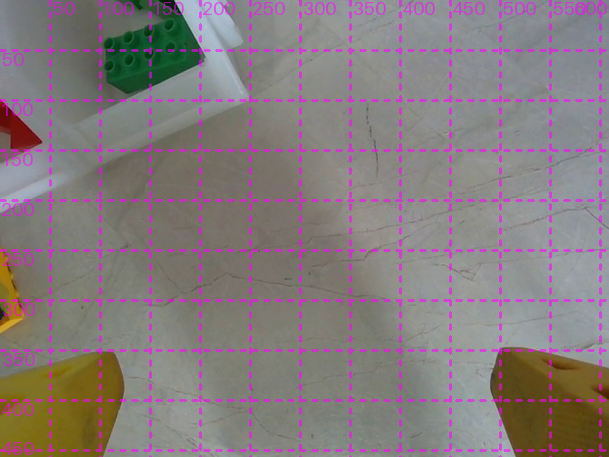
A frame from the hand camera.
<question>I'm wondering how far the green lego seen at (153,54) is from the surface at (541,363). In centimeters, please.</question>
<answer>26.1</answer>
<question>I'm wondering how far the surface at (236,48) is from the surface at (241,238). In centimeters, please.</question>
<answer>13.0</answer>
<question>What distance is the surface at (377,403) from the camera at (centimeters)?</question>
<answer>20.7</answer>
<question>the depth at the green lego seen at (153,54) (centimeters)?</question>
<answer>24.1</answer>
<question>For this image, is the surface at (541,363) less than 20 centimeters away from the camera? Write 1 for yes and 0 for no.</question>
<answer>1</answer>
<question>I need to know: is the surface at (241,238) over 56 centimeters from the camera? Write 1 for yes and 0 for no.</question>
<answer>0</answer>
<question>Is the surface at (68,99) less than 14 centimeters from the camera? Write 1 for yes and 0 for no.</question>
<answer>0</answer>
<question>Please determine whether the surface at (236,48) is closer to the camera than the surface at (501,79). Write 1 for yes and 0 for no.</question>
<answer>0</answer>
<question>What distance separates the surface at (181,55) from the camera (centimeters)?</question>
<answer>23.9</answer>
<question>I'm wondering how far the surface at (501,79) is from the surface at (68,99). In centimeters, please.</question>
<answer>25.5</answer>
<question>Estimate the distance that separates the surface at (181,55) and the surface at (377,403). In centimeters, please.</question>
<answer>24.3</answer>
